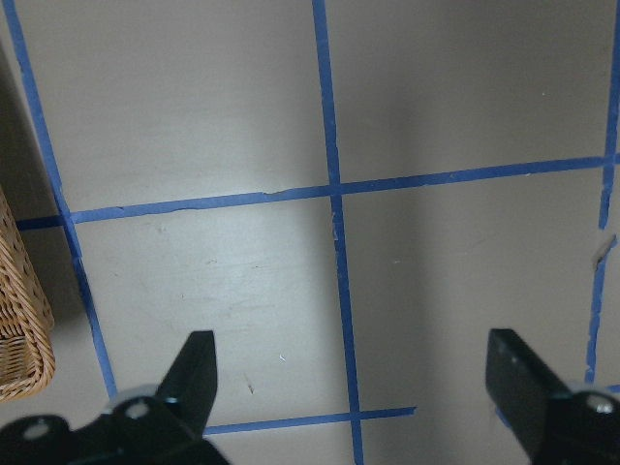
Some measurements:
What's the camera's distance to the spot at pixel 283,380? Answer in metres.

Around 0.451 metres.

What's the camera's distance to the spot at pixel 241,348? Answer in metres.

Around 0.439 metres.

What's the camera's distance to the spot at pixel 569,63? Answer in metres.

Around 0.367 metres.

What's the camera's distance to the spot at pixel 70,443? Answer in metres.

Around 0.094 metres.

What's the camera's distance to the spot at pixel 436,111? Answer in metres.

Around 0.377 metres.

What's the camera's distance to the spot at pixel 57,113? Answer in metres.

Around 0.371 metres.

